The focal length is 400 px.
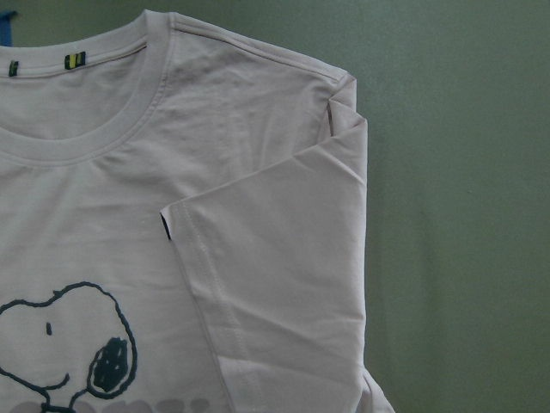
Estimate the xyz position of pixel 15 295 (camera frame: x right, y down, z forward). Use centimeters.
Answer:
(-18.6, 6.4, 28.3)

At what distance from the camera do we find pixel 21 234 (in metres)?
0.287

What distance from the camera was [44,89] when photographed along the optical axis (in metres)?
0.299

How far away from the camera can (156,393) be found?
26.4 cm

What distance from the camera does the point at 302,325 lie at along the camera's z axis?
0.254m

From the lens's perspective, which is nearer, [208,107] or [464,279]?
[464,279]

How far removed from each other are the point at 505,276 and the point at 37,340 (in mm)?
316

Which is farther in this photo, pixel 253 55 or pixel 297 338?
pixel 253 55

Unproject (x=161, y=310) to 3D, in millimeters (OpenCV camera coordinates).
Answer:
(-78, 71, 270)

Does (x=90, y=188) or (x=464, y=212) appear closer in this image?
(x=464, y=212)

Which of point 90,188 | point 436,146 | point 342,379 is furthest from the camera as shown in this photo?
point 90,188

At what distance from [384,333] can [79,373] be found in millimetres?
207

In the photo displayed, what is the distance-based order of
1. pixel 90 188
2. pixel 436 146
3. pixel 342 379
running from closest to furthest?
pixel 342 379 < pixel 436 146 < pixel 90 188

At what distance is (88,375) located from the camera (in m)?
0.270

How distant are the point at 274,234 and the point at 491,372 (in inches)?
6.25

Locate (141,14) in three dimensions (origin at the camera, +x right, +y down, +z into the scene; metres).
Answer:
(-0.101, -0.143, 0.298)

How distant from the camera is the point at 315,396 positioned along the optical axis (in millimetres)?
246

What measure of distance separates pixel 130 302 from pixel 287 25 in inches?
8.81

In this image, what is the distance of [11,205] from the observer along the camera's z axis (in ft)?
0.954

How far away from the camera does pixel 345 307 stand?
251 mm

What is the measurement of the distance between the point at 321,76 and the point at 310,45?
2.7 centimetres

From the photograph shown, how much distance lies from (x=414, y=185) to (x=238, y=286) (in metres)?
0.134

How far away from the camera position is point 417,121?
0.874 feet
